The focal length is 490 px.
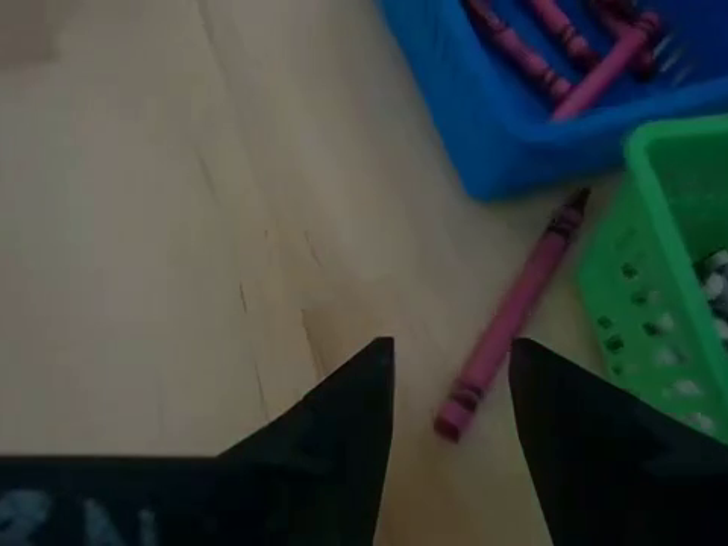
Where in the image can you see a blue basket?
(613, 96)

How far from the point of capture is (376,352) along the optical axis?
9.6 cm

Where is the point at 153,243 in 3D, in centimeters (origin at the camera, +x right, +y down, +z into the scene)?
(-5.8, -0.8, 14.3)

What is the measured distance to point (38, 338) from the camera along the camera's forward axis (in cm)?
13.3

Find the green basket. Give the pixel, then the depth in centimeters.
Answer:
(727, 260), 14.1 centimeters

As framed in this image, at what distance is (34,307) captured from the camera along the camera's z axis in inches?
5.35

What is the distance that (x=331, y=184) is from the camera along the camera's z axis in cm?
15.3

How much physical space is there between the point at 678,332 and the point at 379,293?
3.04 inches

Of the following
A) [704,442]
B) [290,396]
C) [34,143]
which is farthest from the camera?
[34,143]

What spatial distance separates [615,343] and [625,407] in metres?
0.063

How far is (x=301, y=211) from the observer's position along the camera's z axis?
0.149m

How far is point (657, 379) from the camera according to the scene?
10.2cm

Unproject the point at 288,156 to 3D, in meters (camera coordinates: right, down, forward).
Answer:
(-0.023, -0.036, 0.155)

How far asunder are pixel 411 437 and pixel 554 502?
0.173ft

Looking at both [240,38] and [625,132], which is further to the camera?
[240,38]

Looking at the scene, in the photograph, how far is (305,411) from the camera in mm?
71

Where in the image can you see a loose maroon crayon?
[508, 329]

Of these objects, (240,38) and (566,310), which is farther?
(240,38)

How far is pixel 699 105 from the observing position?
0.351 ft
